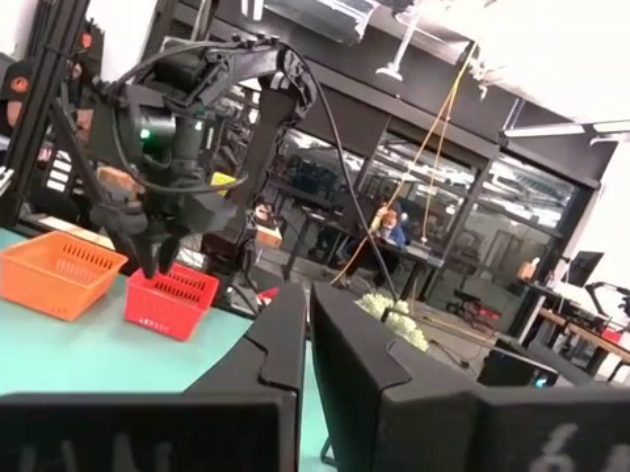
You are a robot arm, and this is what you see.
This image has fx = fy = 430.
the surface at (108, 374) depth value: 16.4 inches.
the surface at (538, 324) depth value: 145.2 inches.
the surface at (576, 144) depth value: 161.2 inches.
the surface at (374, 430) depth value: 2.4 inches.
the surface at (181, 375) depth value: 18.6 inches.
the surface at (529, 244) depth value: 166.3 inches.
